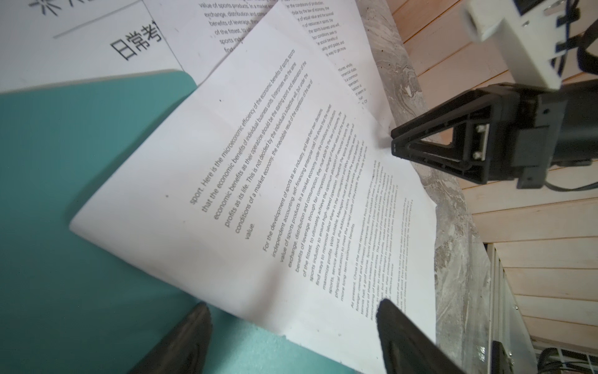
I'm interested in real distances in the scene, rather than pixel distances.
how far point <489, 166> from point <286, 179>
16.6cm

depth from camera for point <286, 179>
14.4cm

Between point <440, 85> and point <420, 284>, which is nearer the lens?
point <420, 284>

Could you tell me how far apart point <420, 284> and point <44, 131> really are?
30.8cm

